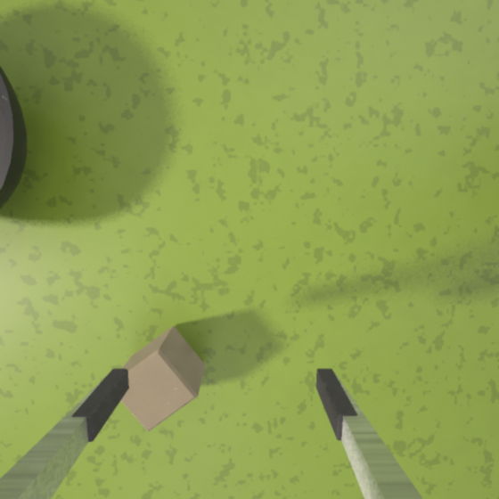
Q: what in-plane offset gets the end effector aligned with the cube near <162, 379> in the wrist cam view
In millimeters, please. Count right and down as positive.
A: [-34, 15]
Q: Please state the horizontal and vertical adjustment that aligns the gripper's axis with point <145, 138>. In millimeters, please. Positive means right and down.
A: [-50, -116]
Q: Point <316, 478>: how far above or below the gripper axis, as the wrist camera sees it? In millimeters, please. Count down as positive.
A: 116
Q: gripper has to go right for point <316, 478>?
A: yes
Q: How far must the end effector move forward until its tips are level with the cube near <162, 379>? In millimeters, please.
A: 22
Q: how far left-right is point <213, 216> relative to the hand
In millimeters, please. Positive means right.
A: -10
